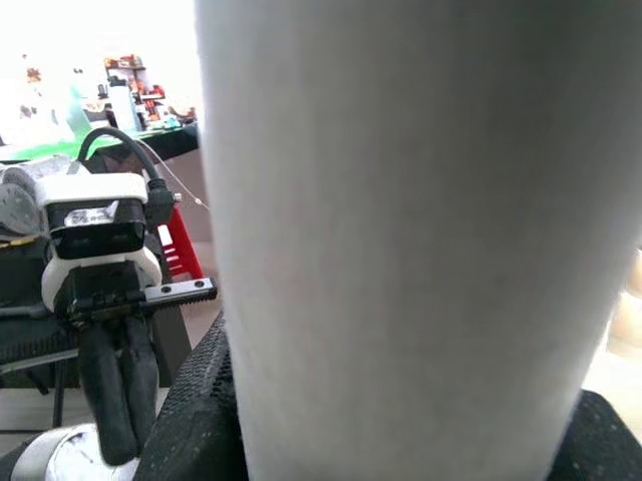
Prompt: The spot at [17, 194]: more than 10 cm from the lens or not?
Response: Yes

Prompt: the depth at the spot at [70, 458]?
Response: 35.7 cm

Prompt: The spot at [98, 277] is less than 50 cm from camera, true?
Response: Yes

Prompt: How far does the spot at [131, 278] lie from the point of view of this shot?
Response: 23.1 cm

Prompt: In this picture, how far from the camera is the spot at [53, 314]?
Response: 22.6 cm

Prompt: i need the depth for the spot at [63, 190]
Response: 19.2 cm

